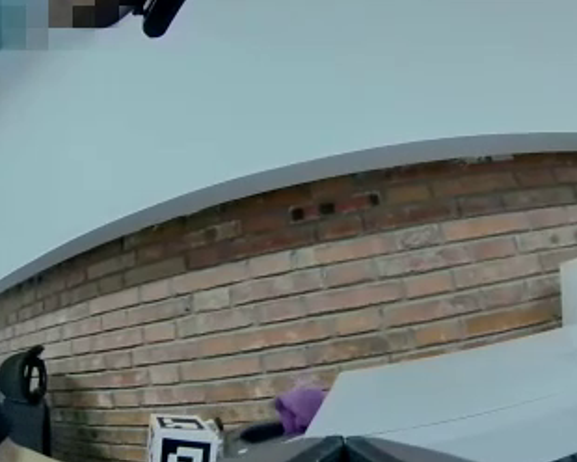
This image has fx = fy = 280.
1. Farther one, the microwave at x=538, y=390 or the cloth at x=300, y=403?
My answer is the cloth.
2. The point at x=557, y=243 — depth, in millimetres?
That's 526 mm.
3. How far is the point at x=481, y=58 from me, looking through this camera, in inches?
It's about 23.1 in away.
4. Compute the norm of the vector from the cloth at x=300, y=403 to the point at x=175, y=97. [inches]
My estimate is 32.7 in.
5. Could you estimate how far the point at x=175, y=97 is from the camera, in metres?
Maybe 0.788 m.
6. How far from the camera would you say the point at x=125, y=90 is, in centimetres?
It's 88.1 cm away.
